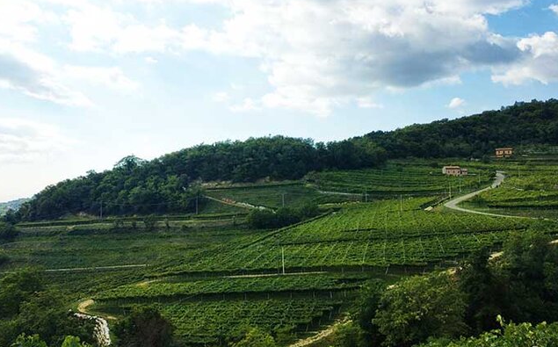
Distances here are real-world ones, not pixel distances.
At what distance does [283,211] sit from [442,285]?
155 feet

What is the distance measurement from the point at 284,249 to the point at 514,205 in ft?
98.5

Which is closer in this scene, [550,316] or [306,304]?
[550,316]

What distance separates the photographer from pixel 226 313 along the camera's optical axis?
3412cm

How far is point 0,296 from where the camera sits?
39.1 metres

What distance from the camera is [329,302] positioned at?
111 ft

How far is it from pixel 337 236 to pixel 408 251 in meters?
11.6

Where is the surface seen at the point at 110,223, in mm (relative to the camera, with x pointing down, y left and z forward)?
(9539, 31916, 79563)

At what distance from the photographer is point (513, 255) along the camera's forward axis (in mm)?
29740

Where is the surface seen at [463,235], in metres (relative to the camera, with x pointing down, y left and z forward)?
(6.87, -20.25, 44.55)

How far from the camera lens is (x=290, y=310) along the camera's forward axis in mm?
32634

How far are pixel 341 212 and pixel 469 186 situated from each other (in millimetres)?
24038

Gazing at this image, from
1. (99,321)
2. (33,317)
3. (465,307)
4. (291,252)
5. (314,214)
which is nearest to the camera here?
(465,307)

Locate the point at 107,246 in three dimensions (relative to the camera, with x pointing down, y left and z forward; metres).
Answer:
(11.74, 27.44, 67.39)

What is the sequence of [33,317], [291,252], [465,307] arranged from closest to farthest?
[465,307], [33,317], [291,252]

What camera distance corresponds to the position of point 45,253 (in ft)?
214

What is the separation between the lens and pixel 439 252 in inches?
1587

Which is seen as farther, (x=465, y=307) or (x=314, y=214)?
(x=314, y=214)

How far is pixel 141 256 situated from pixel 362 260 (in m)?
34.6

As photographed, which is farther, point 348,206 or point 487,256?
point 348,206

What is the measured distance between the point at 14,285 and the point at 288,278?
26029mm

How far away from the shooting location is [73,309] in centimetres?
4072

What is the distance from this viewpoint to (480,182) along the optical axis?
74535 millimetres
